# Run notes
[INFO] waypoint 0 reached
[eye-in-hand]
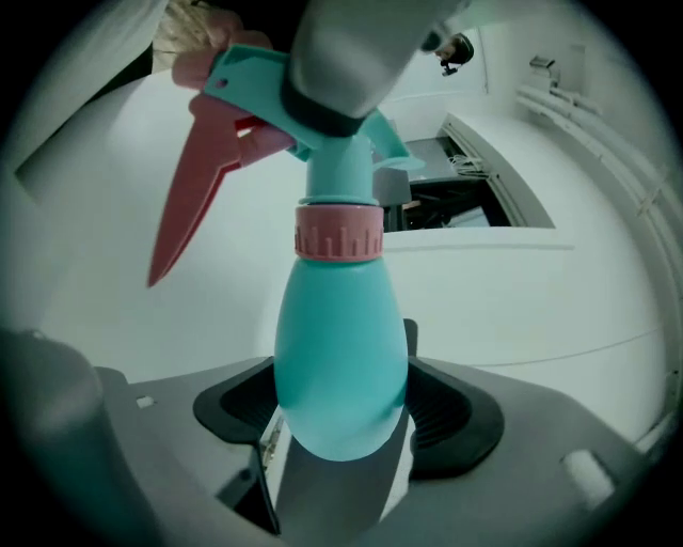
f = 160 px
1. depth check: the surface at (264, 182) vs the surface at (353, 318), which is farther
The surface at (264, 182)
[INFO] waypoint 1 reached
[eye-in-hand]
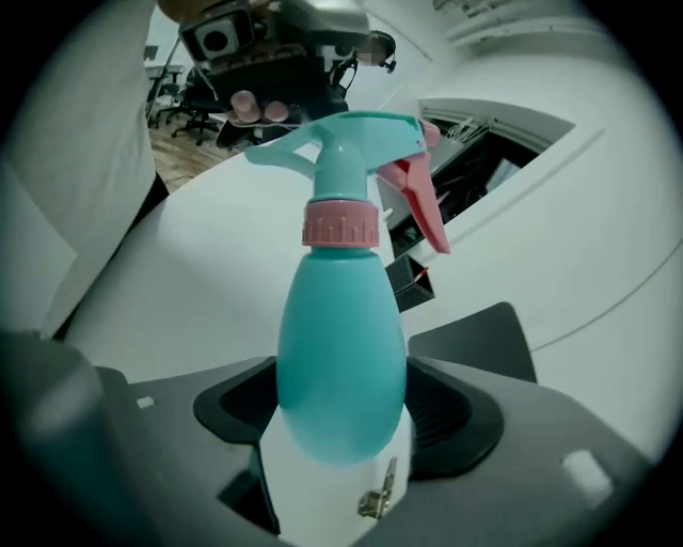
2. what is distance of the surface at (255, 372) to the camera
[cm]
7.4 centimetres
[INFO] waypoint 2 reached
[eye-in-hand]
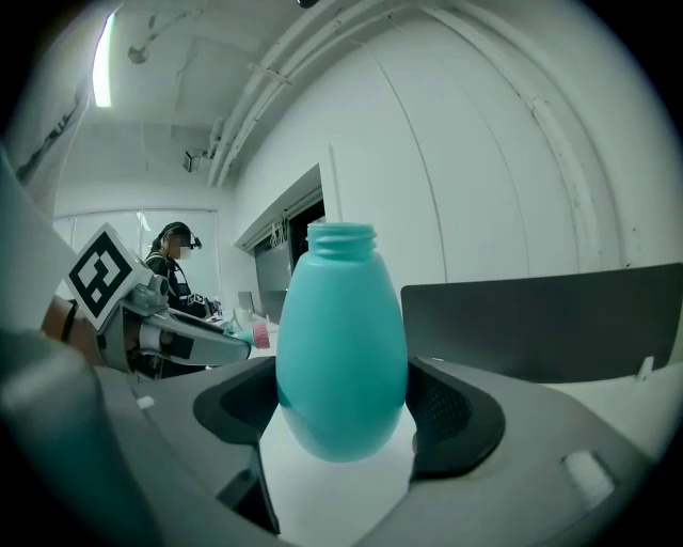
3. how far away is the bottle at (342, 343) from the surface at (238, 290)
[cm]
275.7 centimetres
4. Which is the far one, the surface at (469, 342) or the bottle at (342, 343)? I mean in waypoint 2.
The surface at (469, 342)
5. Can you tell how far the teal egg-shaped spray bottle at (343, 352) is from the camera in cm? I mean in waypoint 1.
6.7 centimetres
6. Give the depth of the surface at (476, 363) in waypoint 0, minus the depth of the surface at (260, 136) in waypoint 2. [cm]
-114.0 centimetres
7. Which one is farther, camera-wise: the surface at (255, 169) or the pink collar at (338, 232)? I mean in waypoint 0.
The surface at (255, 169)
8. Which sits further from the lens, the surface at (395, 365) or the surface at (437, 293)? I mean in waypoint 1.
The surface at (437, 293)
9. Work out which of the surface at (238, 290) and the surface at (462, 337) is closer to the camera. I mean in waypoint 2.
The surface at (462, 337)
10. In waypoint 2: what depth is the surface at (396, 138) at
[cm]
58.2 centimetres
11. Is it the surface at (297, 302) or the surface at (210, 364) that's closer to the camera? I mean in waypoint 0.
The surface at (297, 302)
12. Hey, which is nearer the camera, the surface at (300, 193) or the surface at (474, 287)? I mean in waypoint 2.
The surface at (474, 287)
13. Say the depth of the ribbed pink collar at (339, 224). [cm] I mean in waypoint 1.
6.9 centimetres
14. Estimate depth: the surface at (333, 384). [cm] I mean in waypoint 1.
6.6 centimetres
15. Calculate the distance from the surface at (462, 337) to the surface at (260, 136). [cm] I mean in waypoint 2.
258.2 centimetres
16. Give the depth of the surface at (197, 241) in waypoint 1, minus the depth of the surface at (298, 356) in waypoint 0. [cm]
14.1 centimetres
